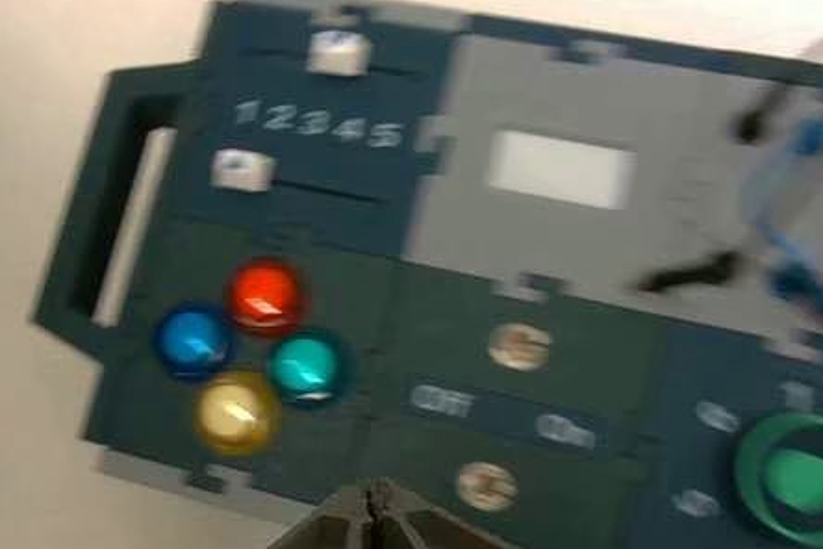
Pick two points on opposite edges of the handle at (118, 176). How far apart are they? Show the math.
Real size ≈ 12.4 cm
Opposite edges: (66, 340), (155, 66)
Apparent size = √((155 − 66)² + (340 − 66)²) = 288 px
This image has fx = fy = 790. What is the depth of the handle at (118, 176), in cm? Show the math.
Depth = focal length × real size / apparent size = 790 × 12.4 / 288 = 34.0 cm
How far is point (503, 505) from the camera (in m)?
0.288
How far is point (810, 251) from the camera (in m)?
0.288
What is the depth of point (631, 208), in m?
0.301
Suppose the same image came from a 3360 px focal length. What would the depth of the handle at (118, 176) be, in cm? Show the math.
Depth = focal length × real size / apparent size = 3360 × 12.4 / 288 = 144.7 cm
